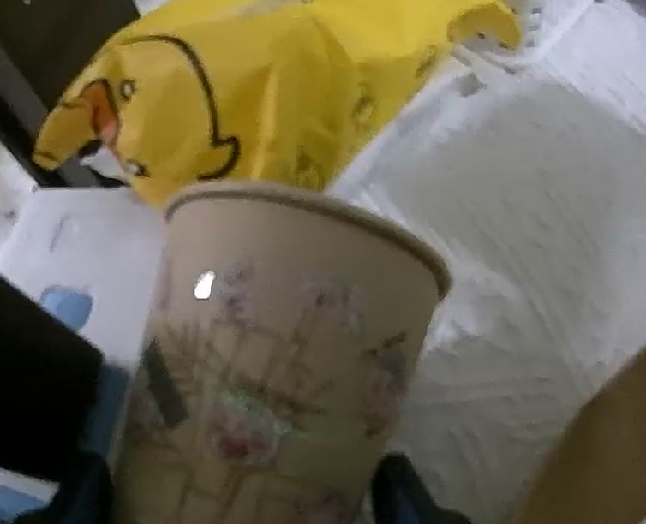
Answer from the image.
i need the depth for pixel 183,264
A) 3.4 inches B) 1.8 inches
A) 3.4 inches

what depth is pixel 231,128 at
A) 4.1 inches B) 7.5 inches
A) 4.1 inches

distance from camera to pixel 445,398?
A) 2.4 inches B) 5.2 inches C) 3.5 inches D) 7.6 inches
B) 5.2 inches

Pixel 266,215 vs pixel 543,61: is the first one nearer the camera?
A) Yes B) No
A) Yes

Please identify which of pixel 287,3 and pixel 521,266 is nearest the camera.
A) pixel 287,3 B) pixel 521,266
A) pixel 287,3

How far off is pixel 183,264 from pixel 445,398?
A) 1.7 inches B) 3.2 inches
B) 3.2 inches

